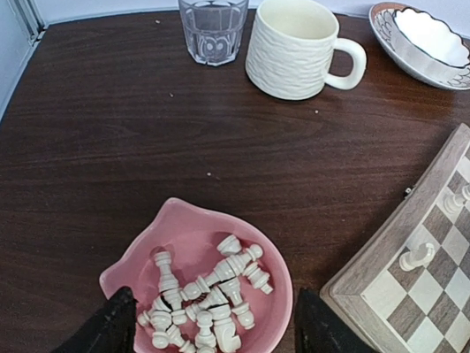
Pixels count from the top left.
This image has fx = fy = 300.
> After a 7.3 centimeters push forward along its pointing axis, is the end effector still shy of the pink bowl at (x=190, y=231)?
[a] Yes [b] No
a
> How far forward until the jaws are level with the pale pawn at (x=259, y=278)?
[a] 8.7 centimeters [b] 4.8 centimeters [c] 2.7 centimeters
a
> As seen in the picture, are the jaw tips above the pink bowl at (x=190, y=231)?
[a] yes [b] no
b
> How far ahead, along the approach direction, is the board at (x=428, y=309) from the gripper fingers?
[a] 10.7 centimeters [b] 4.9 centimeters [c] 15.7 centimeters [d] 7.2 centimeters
b
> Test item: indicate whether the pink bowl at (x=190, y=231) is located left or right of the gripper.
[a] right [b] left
b
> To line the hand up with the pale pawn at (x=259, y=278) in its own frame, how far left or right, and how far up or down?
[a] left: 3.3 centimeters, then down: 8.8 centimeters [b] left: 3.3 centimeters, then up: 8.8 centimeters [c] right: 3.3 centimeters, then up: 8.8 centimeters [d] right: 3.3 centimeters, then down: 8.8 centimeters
d
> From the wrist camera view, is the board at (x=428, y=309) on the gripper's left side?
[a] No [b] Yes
a
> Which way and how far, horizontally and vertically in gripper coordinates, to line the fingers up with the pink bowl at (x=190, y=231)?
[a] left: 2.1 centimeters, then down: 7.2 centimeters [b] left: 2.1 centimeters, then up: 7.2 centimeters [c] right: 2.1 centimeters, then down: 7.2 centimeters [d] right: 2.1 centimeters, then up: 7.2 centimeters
a
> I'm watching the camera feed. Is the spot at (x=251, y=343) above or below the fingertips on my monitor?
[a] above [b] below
b
